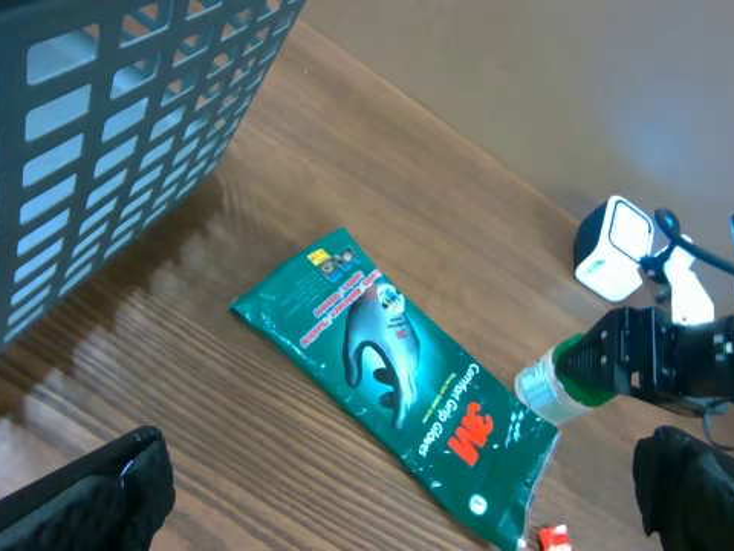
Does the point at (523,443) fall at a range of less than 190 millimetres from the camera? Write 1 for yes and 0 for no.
0
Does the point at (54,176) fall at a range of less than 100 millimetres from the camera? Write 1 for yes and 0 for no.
0
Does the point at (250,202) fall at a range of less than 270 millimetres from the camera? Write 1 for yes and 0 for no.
0
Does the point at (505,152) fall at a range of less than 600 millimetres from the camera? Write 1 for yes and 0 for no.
0
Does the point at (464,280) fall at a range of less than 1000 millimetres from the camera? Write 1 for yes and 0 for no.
1
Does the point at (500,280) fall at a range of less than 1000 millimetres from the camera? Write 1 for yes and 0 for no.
1
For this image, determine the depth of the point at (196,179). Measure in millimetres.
Around 423 millimetres.
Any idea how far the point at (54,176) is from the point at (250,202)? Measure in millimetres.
Around 260 millimetres.
